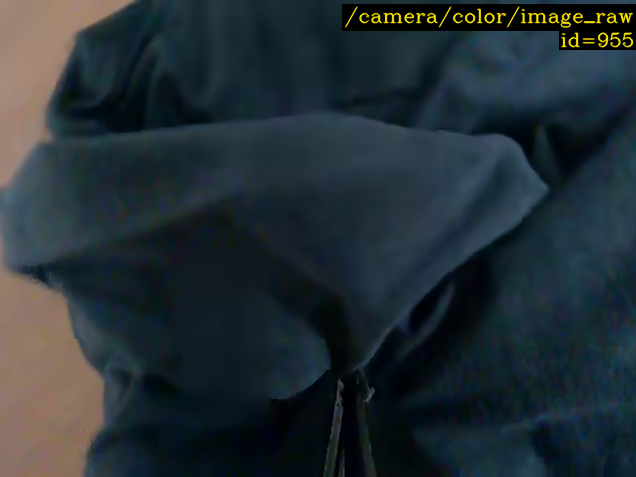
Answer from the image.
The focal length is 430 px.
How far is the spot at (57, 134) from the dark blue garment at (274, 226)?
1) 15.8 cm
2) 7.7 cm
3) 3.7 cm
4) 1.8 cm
2
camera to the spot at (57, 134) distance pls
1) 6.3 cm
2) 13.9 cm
2
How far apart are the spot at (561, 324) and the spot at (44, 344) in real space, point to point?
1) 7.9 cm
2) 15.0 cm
2
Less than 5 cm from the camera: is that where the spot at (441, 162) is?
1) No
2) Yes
1
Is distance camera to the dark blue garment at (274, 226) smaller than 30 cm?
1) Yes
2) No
1
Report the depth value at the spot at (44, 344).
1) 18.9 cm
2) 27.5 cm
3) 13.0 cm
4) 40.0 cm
3
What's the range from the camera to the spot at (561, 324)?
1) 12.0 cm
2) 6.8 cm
1
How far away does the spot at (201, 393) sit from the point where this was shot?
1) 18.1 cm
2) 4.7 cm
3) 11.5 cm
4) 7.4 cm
3
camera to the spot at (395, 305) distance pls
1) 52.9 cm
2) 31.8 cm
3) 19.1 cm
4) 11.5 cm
4
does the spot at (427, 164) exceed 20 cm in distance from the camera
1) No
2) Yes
1
